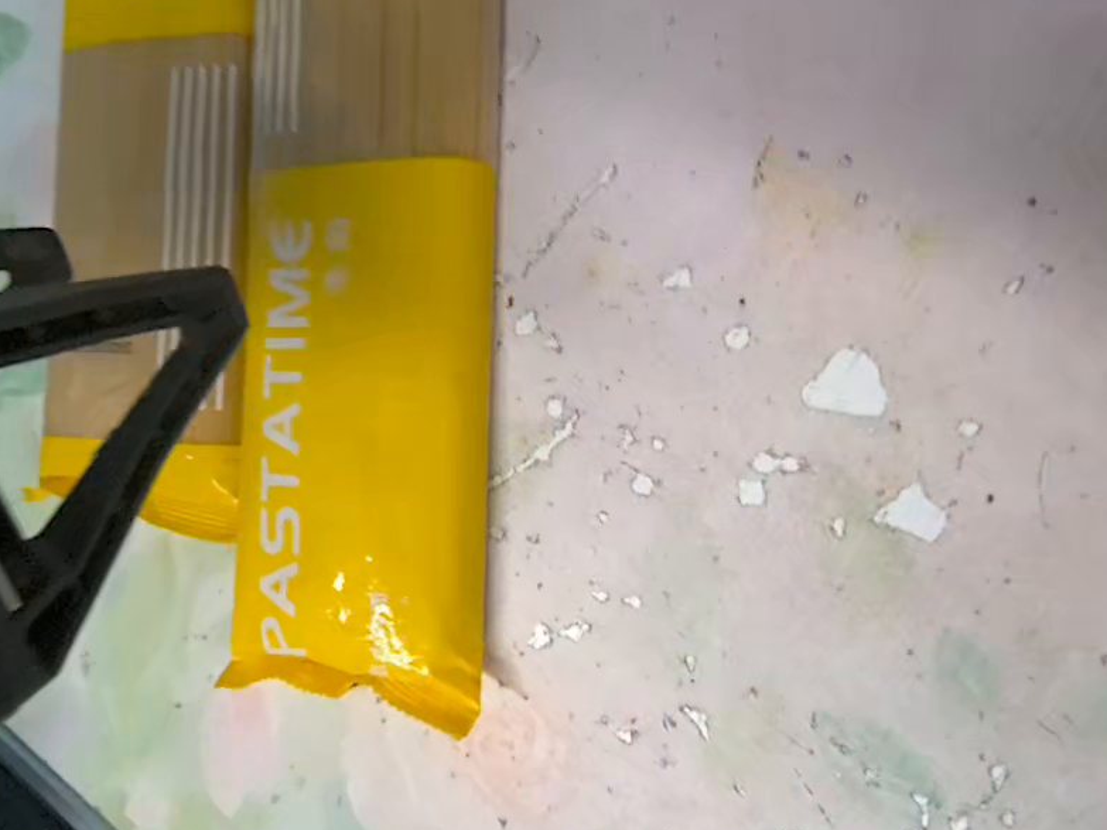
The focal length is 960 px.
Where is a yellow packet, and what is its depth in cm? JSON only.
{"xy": [371, 212], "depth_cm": 29.2}
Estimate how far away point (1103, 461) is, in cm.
23.8
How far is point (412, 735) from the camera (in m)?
0.305
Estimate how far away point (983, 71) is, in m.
0.253
